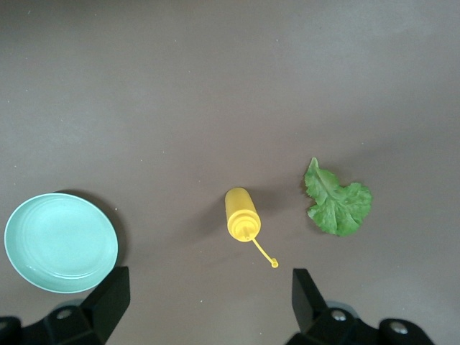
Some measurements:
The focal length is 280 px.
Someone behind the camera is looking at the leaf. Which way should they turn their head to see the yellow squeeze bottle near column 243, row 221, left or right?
Left
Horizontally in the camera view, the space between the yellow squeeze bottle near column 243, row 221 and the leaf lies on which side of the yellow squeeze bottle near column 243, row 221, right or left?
Right
